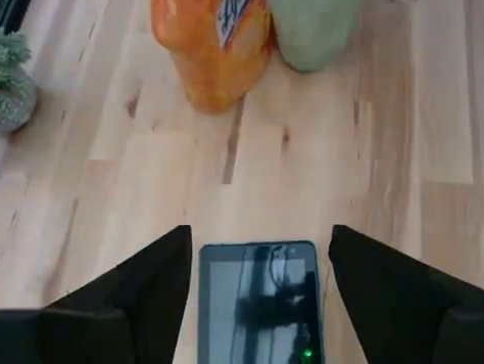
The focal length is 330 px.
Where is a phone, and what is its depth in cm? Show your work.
Location: (258, 276)
Edges: (198, 302), (319, 302)
Span in pixels = 319 − 198 = 121 px
Real span ≈ 11.8 cm
Distance from the camera = focal length × real span ÷ span in pixels = 330 × 11.8 ÷ 121 = 32.2 cm
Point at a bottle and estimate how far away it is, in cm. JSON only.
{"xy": [210, 28], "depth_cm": 28.2}
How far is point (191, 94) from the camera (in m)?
0.375
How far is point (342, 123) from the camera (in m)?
0.361
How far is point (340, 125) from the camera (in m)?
0.360
